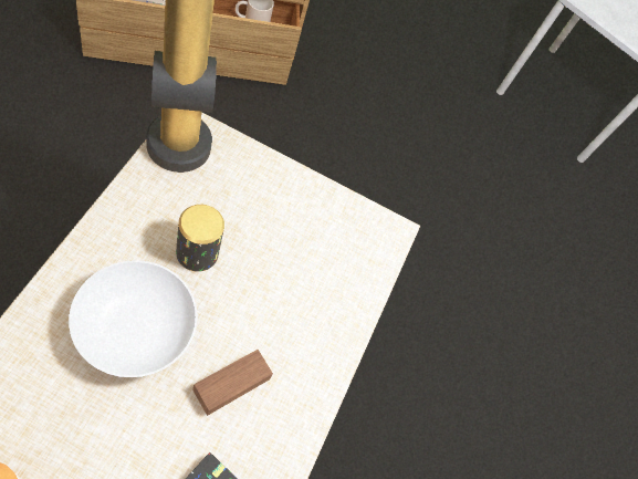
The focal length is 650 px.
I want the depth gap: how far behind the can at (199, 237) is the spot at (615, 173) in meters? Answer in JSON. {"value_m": 1.357}
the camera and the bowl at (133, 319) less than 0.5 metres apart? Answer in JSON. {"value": false}
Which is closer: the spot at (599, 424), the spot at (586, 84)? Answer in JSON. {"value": "spot at (599, 424)"}
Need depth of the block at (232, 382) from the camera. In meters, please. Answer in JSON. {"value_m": 1.013}
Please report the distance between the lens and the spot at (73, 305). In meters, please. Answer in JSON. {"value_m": 0.990}
